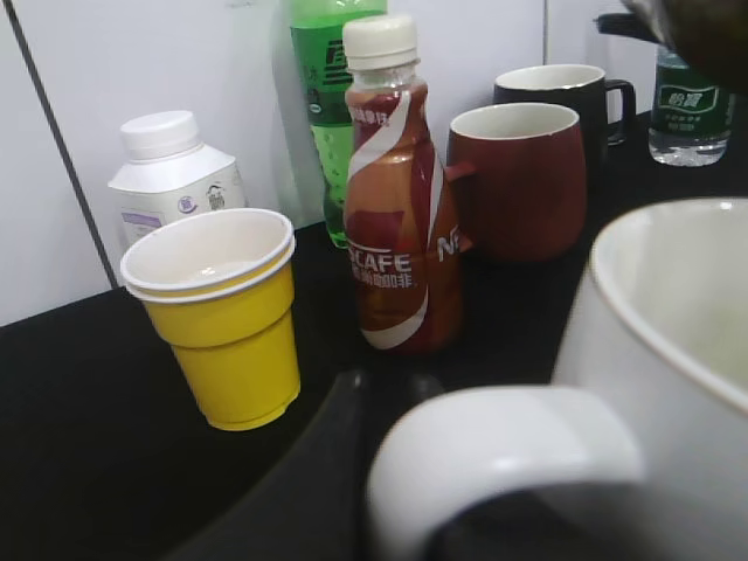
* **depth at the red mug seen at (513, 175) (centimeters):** 33.1
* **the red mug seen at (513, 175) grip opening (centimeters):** 7.8
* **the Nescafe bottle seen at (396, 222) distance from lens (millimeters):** 256
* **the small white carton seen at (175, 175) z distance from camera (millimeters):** 292
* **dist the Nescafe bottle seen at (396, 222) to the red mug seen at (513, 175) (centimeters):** 10.8
